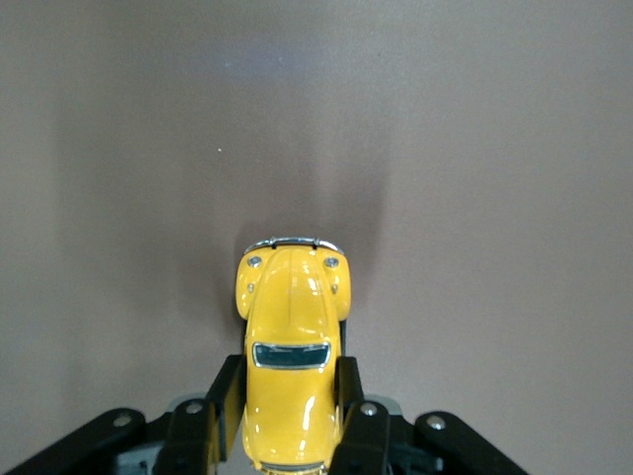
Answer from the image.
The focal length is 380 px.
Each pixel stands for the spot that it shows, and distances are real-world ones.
Operator: Can you estimate how far pixel (430,96) is from pixel (216,350)?
Robot: Going straight from pixel (216,350) to pixel (430,96) covers 14.5 cm.
Operator: Quick one: the car or pixel (497,284), which is farther out from the camera? (Use 'unknown' if it's out of view.)
Robot: Measured from the camera, the farther of pixel (497,284) and the car is pixel (497,284).
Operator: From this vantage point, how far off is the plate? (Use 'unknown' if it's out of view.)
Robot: unknown
